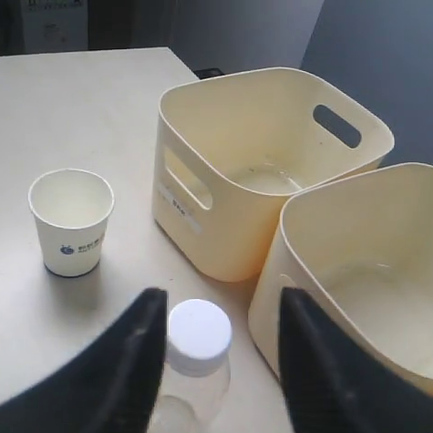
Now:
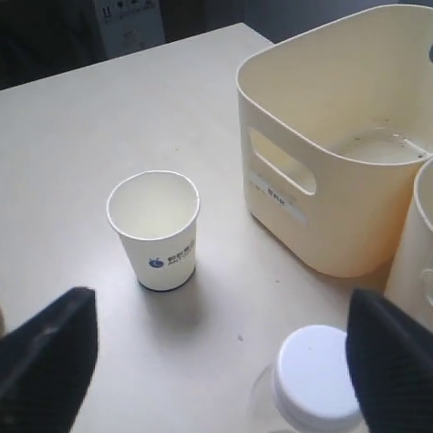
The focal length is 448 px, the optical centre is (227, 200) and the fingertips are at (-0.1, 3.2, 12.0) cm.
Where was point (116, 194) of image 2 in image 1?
[37, 184]
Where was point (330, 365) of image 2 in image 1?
[207, 327]
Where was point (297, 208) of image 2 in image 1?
[195, 219]
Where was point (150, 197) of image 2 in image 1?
[69, 191]
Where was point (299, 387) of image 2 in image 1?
[183, 340]
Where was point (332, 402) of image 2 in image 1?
[207, 349]
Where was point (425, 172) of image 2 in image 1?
[290, 204]
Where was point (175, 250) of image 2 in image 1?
[86, 240]
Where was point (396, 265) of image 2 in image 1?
[262, 276]
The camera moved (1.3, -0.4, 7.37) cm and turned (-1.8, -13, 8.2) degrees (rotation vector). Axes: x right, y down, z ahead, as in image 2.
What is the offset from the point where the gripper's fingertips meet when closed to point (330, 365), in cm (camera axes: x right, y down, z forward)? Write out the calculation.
In image 1: (207, 327)
Lens distortion: small
With the camera's turn undone = (207, 327) rotated by (1.8, 13, -8.2) degrees = (327, 309)
Disparity in y = 309 - 365 = -56 px
Pixels from centre = 309 - 200 = 109 px
Depth = (focal length * move down - pixels from centre * move ahead) / disparity = (448 * (-0.4) - 109 * 7.37) / (-56) = (-179.2 - 803.33) / (-56) = -982.53 / (-56) = 17.5 cm
Right of the camera = (x - centre x) * depth / focal length = (330 - 227) * 17.5 / 448 = 4.0 cm
Down from the camera = (y - centre y) * depth / focal length = (365 - 200) * 17.5 / 448 = 6.4 cm
From the fingertips = (right, down, depth) - fingertips = (4.0, 6.4, 17.5) - (-0.1, 3.2, 12.0) = (4.1, 3.2, 5.5) cm
Is that point where the fingertips would close? no
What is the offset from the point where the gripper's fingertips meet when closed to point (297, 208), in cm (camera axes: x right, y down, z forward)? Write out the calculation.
In image 1: (195, 219)
Lens distortion: small
With the camera's turn undone = (195, 219) rotated by (1.8, 13, -8.2) degrees = (299, 202)
Disparity in y = 202 - 208 = -6 px, too small to triangulate
Estimated depth: about 35.8 cm
Right of the camera = (x - centre x) * depth / focal length = (297 - 227) * 35.8 / 448 = 5.6 cm
Down from the camera = (y - centre y) * depth / focal length = (208 - 200) * 35.8 / 448 = 0.6 cm
From the fingertips = (right, down, depth) - fingertips = (5.6, 0.6, 35.8) - (-0.1, 3.2, 12.0) = (5.7, -2.6, 23.8) cm
Is that point where the fingertips would close? no
